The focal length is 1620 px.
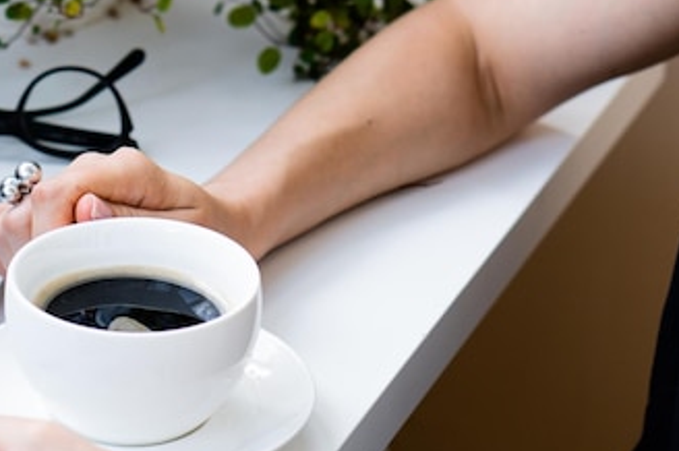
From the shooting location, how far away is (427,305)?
2.76 feet

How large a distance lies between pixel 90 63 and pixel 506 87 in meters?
0.28

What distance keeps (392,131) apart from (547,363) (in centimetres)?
70

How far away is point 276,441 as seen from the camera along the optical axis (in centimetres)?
68

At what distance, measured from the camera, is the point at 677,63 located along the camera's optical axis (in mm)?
1437

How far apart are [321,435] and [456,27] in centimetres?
35

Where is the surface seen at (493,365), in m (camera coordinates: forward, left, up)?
(1.61, -0.15, -0.14)

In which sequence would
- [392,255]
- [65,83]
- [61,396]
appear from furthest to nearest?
[65,83]
[392,255]
[61,396]

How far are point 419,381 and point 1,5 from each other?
16.5 inches

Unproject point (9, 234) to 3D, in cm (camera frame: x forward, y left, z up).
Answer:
(79, 16, 0)

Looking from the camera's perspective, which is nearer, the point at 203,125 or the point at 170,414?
the point at 170,414

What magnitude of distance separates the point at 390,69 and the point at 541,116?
11 cm

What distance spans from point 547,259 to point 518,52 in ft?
1.94

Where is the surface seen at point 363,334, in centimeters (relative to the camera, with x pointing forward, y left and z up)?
(81, -1, -5)

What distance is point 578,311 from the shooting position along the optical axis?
1.57 meters

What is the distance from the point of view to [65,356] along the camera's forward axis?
25.1 inches

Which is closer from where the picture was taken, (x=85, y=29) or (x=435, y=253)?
(x=435, y=253)

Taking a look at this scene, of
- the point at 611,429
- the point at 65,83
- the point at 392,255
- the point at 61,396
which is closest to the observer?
the point at 61,396

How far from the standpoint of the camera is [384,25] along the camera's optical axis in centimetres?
111

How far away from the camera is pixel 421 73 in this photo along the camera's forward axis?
970 mm

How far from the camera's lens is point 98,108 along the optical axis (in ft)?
3.35

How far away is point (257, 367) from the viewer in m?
0.73
